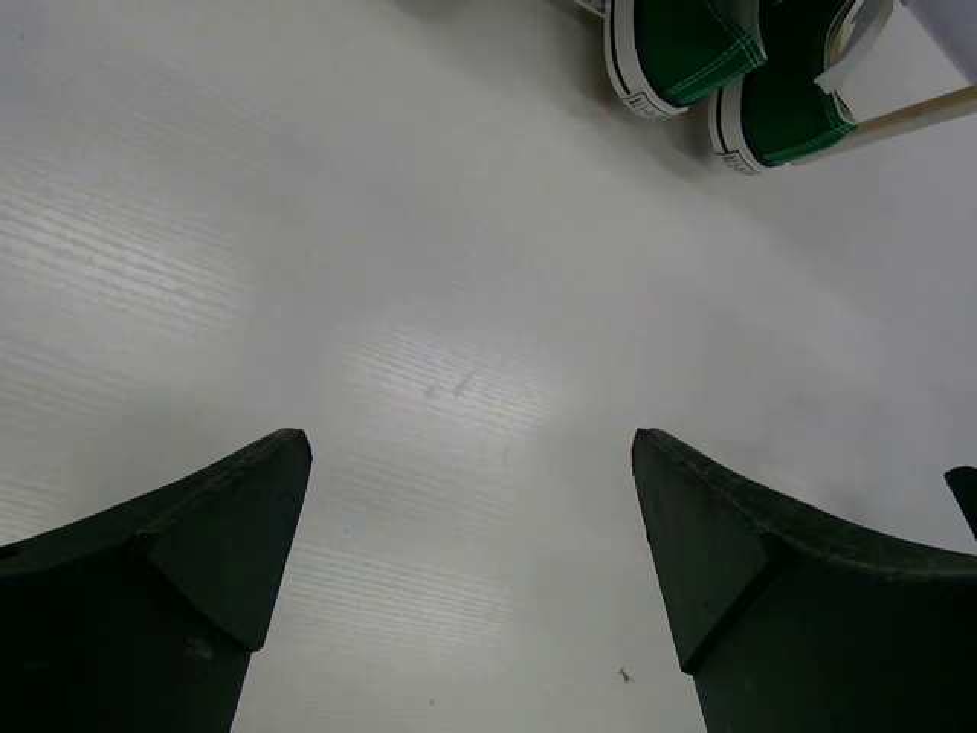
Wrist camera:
Aligning the TCP with the green sneaker @ x=673, y=52 requires a shift to the right.
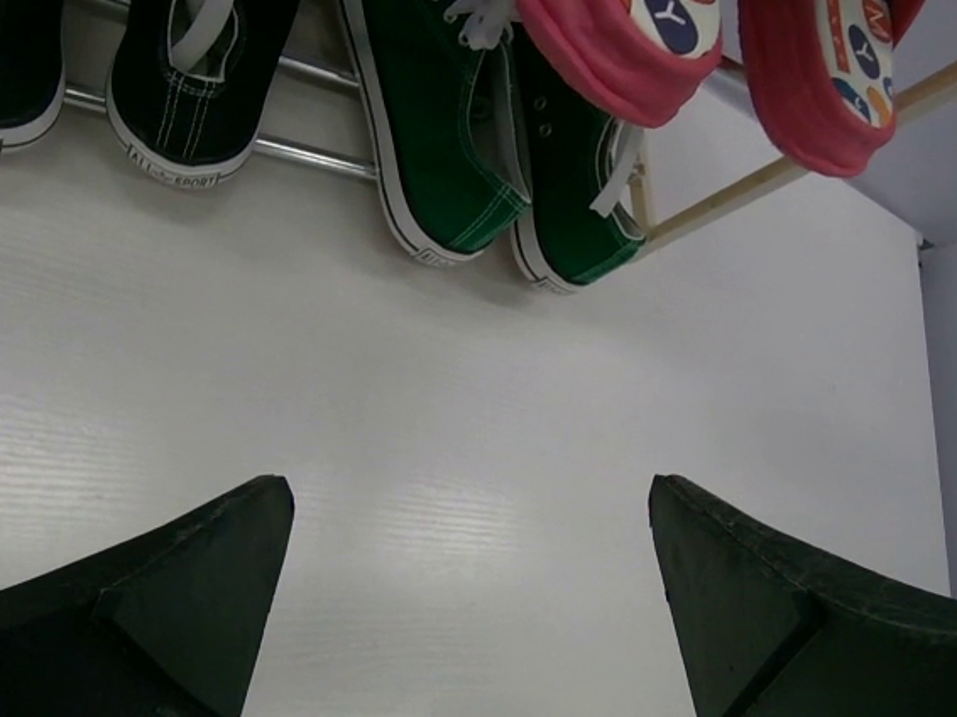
Aligning the TCP with the dark sneaker @ x=195, y=60 requires a shift to the left.
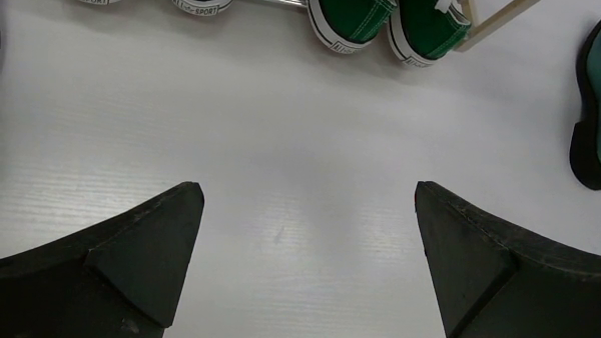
Aligning the TCP with the green sneaker @ x=348, y=13 requires a shift to the right.
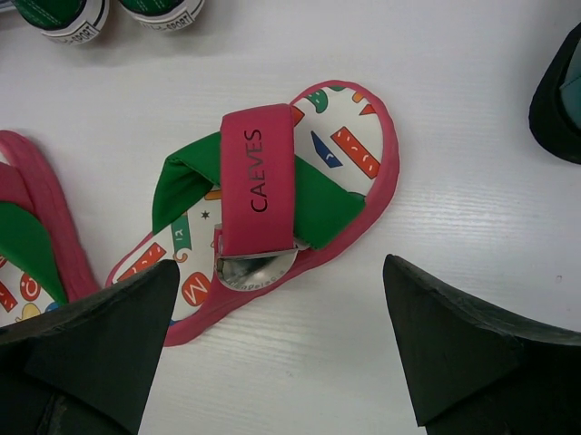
Aligning the TCP with the green sneaker @ x=67, y=22 requires a shift to the left.
